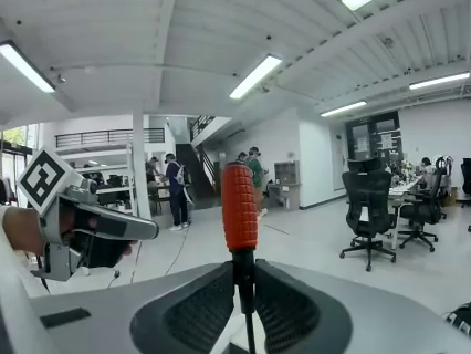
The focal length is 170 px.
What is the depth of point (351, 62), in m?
2.214
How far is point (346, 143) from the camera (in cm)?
505.6
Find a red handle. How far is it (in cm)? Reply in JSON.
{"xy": [237, 185], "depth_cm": 11.5}
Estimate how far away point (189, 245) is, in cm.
243.1
